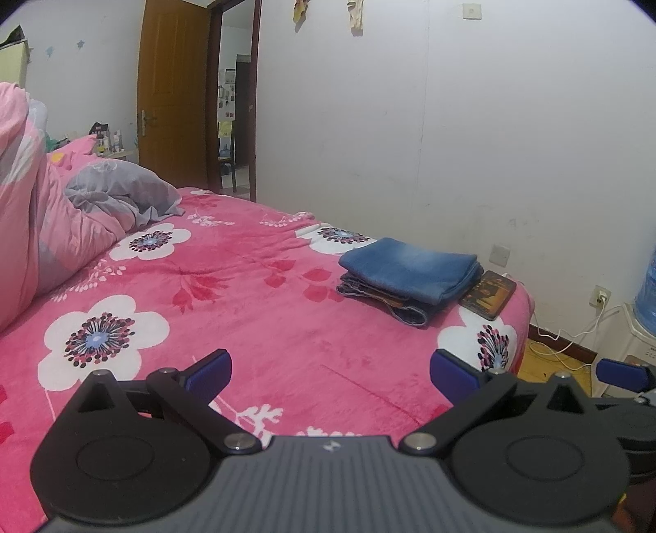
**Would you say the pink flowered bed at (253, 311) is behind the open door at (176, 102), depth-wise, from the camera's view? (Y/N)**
N

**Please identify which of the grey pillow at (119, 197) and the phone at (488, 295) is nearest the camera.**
phone

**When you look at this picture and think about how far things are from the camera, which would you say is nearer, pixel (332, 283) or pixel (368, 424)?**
pixel (368, 424)

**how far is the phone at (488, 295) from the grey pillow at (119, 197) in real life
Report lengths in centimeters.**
93.4

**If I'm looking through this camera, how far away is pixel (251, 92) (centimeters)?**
174.2

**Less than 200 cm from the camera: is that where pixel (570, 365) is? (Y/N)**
Y

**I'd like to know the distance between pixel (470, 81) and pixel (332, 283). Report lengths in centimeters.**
108.4

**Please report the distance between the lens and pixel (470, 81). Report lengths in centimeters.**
96.1

